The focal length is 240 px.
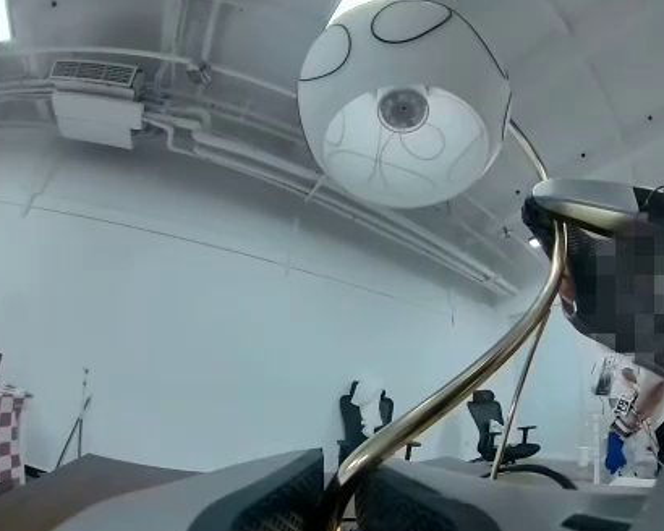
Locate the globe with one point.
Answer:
(404, 102)

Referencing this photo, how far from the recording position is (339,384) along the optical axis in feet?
6.671

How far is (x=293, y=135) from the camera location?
2247 mm

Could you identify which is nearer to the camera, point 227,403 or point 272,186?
point 227,403

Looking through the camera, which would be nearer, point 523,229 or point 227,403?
point 227,403

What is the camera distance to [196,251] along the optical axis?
1.970 m

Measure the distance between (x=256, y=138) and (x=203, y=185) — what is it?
784 millimetres

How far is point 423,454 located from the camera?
209.1cm

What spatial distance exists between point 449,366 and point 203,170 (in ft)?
11.898

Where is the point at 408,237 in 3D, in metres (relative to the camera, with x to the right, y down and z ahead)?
(0.840, -0.329, 2.669)

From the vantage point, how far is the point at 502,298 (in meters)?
3.827

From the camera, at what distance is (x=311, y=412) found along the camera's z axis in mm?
1814

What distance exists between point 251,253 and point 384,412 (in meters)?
1.872

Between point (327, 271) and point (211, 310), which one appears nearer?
point (211, 310)

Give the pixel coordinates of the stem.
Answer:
(472,378)

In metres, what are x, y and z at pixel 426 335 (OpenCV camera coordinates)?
(1.170, 0.835, 2.786)

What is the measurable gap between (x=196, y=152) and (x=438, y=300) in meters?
3.175

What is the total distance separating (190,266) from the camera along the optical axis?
1893 mm

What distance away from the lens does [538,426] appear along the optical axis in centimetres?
247.4
